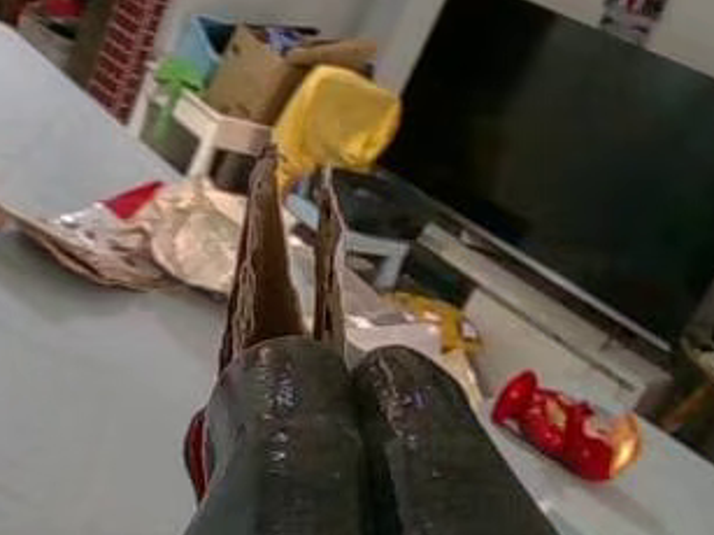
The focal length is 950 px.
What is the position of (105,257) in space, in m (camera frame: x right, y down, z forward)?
(-0.147, -0.006, 0.543)

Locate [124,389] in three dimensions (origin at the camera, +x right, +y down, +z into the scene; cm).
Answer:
(-11.5, 6.0, 45.4)

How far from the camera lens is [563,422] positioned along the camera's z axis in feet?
4.04

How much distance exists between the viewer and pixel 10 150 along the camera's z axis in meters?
0.70

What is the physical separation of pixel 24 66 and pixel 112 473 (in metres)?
0.63

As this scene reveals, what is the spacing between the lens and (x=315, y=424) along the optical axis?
0.08m

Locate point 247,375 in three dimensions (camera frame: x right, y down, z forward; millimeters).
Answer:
(-10, 10, 88)

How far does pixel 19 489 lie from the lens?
0.35 metres

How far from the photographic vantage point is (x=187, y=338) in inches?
20.91

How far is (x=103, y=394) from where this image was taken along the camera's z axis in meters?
0.44

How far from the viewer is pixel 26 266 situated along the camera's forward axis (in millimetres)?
524

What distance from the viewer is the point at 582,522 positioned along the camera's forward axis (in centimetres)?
113.3

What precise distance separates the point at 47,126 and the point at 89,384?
16.11 inches

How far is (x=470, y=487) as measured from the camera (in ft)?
0.23
